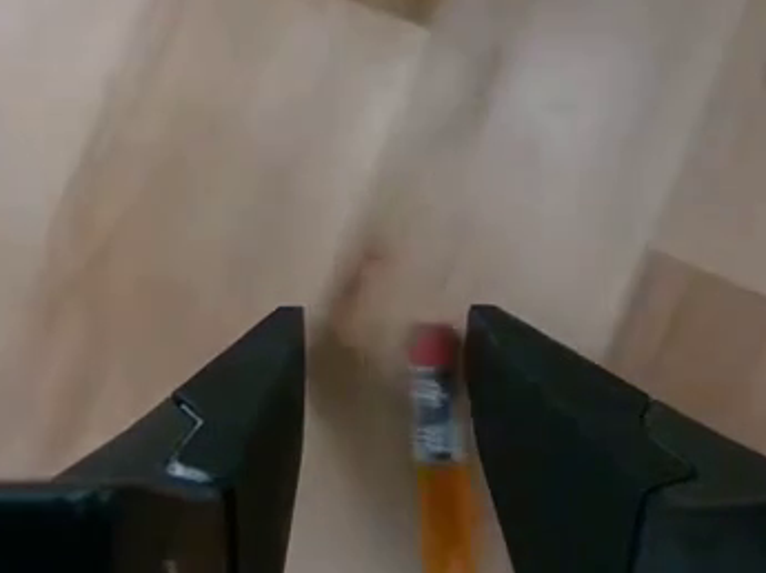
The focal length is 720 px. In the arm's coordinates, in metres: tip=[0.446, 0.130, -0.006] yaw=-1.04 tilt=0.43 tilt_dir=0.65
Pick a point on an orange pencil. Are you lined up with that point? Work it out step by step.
Orange pencil: pixel (440, 445)
Where the gripper would land: (399, 345)
Error right in the image ≈ 0.007 m
Error up in the image ≈ -0.014 m
Image right, in the arm's axes = (cos(yaw), sin(yaw)) = (cos(-1.04), sin(-1.04)) = (0.506, -0.862)
Image up, in the arm's axes = (-sin(yaw), cos(yaw)) = (0.862, 0.506)
Move = error right · image right + error up · image up = 0.007 · (0.506, -0.862) + (-0.014) · (0.862, 0.506) = (-0.009, -0.013) m
Target = tip + move = (0.446, 0.130) + (-0.009, -0.013) = (0.437, 0.117) m
Length of the move = √((-0.009)² + (-0.013)²) = 0.016 m
Lined up (within 0.02 m)? 0.016 < 0.02, so yes
